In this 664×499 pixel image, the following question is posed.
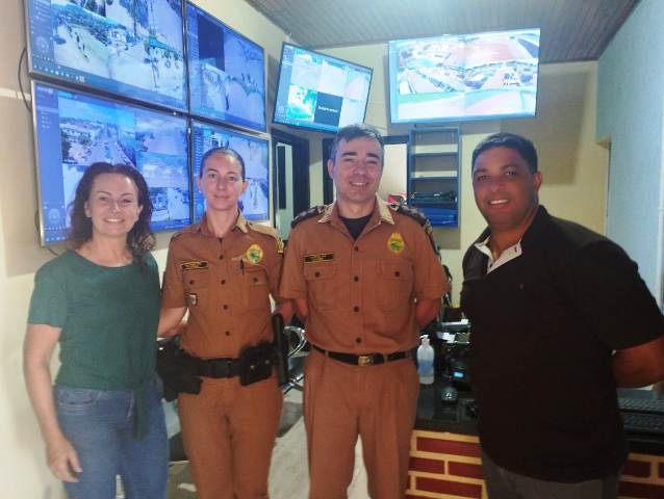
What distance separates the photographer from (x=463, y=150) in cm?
522

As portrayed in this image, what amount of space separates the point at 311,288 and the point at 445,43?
354cm

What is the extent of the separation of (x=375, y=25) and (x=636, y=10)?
7.06ft

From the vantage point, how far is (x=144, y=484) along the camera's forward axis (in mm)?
1658

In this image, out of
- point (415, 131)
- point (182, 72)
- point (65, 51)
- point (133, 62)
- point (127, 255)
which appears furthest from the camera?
point (415, 131)

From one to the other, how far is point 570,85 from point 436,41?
220 centimetres

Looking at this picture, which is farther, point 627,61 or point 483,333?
point 627,61

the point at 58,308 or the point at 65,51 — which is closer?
the point at 58,308

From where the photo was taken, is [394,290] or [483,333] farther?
[394,290]

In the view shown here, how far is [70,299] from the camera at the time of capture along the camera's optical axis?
1.48m

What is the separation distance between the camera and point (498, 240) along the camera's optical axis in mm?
1446

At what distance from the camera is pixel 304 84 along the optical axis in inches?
164

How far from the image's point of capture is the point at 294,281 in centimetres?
187

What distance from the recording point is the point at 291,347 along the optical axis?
10.9ft

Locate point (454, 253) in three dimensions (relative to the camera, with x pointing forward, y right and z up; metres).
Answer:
(5.40, 1.36, -0.04)

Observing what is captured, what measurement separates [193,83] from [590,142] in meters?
4.74

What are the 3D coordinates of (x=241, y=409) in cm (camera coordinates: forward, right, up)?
(179, -33, -59)

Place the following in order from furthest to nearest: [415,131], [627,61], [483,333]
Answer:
1. [415,131]
2. [627,61]
3. [483,333]

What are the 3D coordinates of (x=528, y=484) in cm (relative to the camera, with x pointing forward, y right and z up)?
(126, 51, -61)

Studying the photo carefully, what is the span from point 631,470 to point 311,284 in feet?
4.10

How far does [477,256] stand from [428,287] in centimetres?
35

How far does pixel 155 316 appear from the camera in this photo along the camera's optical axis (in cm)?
174

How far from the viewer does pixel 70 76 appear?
6.66ft
